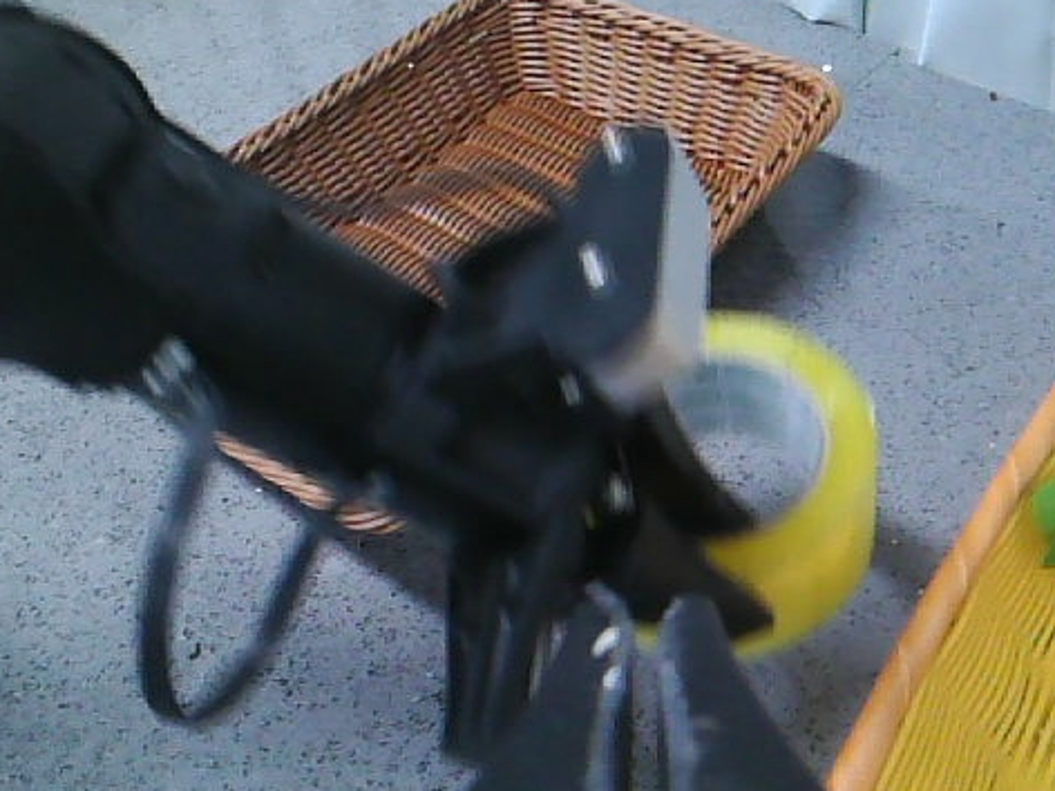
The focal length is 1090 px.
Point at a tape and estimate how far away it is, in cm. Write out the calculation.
Location: (767, 383)
Edges: (751, 316), (823, 623)
Apparent span = √((823 - 751)² + (623 - 316)²) = 315 px
True span ≈ 10.8 cm
Depth = focal length · true span / apparent span = 1090 · 10.8 / 315 = 37.4 cm
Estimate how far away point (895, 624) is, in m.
0.428
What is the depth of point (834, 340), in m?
0.532
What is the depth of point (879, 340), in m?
0.531
